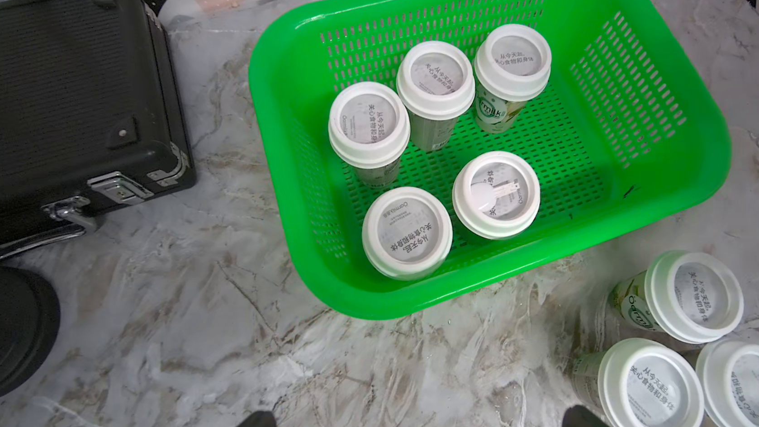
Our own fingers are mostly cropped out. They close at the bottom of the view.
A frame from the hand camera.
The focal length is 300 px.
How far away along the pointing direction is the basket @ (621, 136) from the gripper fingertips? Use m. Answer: 0.277 m
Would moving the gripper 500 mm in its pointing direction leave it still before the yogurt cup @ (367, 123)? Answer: No
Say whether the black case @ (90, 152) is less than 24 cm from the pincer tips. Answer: No
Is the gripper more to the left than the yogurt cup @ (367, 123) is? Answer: No
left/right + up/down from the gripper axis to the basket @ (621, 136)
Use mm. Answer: Right: 216 mm, up: 41 mm
